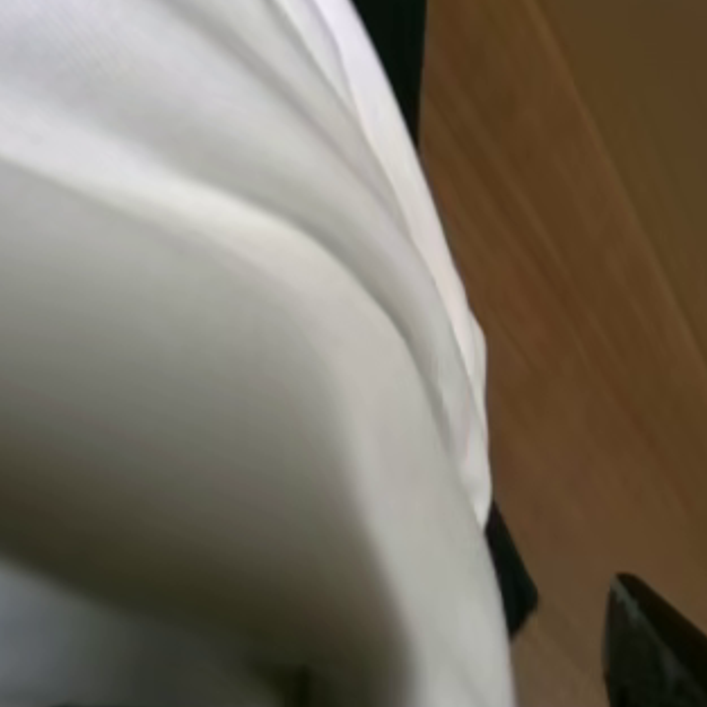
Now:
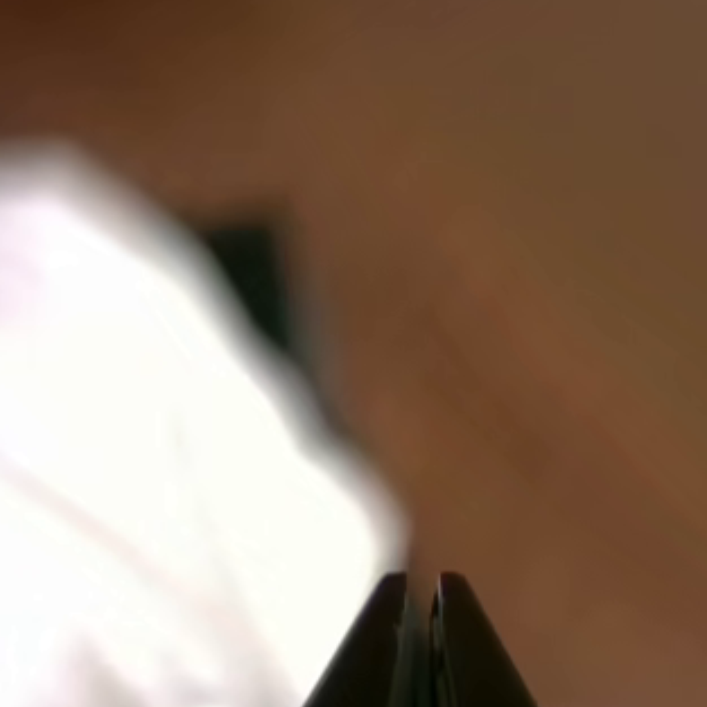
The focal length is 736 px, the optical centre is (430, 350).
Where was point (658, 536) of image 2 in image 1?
[667, 409]
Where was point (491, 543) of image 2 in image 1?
[518, 388]
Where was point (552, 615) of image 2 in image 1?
[562, 471]
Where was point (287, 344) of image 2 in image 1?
[413, 100]
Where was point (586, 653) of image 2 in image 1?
[586, 514]
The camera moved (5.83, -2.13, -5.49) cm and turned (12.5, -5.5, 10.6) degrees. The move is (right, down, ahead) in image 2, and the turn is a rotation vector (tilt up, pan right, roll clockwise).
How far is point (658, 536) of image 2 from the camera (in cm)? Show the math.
In image 1: (667, 409)
Lens distortion: small
With the camera's turn undone = (667, 409) rotated by (-12.5, 5.5, -10.6) degrees = (781, 525)
Disparity in x = 781 - 658 = 123 px
Pixels from centre = 781 - 430 = 351 px
Depth = (focal length * move right - pixels from centre * move ahead) / disparity = (736 * 5.83 - 351 * (-5.49)) / 123 = (4290.88 - (-1926.99)) / 123 = 6217.87 / 123 = 50.6 cm
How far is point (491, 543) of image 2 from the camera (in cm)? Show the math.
In image 1: (518, 388)
Lens distortion: small
With the camera's turn undone = (518, 388) rotated by (-12.5, 5.5, -10.6) degrees = (616, 530)
Disparity in x = 616 - 491 = 125 px
Pixels from centre = 616 - 430 = 186 px
Depth = (focal length * move right - pixels from centre * move ahead) / disparity = (736 * 5.83 - 186 * (-5.49)) / 125 = (4290.88 - (-1021.14)) / 125 = 5312.02 / 125 = 42.5 cm
